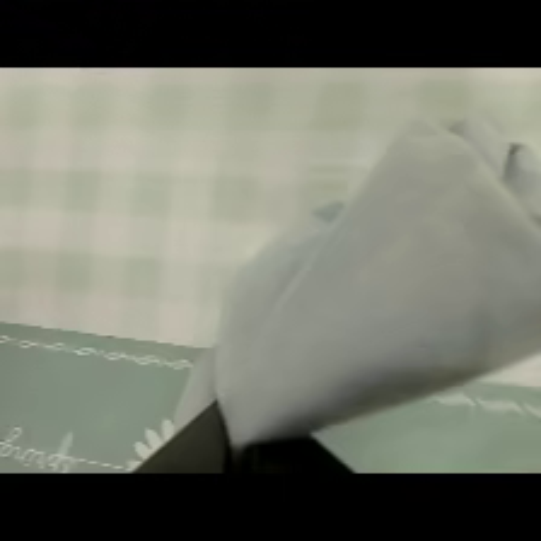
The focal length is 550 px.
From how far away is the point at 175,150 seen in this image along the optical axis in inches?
20.07

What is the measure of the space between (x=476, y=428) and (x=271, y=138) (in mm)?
296

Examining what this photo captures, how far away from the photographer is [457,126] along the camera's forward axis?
428 millimetres

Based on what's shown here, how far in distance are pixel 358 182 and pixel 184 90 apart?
0.179 meters

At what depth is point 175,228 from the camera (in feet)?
1.713

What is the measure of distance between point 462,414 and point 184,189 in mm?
311

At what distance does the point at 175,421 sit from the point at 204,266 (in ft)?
0.510

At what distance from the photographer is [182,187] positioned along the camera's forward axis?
1.686 feet

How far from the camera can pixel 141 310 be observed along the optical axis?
542mm

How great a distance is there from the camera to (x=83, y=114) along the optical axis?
0.538 m

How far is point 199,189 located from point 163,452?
39.2 centimetres

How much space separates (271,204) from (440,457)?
259 mm

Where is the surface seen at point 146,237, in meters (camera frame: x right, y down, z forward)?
(-0.086, -0.060, 0.533)

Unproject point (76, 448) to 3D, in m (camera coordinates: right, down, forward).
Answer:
(-0.168, 0.156, 0.587)

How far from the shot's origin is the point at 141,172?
526 mm

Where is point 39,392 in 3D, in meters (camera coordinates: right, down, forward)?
(-0.209, 0.099, 0.594)

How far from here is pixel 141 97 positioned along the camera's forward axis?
51.3 cm

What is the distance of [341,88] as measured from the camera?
0.454 metres
